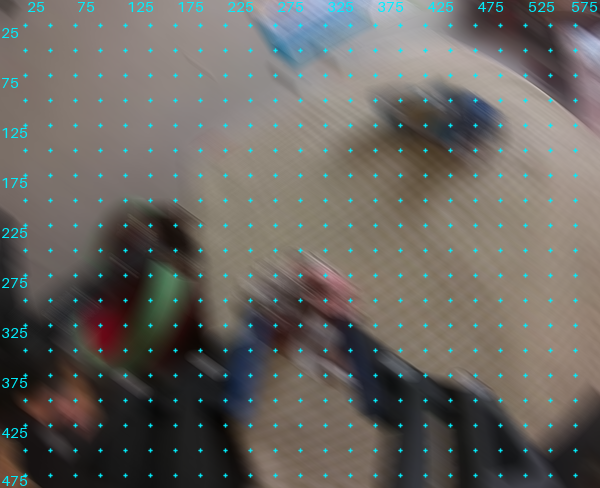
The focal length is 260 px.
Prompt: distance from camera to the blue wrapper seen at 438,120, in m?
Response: 0.210 metres or so.

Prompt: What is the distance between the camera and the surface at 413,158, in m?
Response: Roughly 0.226 metres.

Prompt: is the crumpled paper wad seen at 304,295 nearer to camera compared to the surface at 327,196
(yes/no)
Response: Yes.

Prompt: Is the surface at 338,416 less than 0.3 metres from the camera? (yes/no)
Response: Yes.

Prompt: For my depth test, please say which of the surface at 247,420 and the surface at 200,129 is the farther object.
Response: It would be the surface at 200,129.

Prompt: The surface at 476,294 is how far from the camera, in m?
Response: 0.154 metres, roughly.

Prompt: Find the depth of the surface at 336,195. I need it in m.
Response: Maybe 0.241 metres.

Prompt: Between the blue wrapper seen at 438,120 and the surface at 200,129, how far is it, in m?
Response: I'd say 0.519 metres.

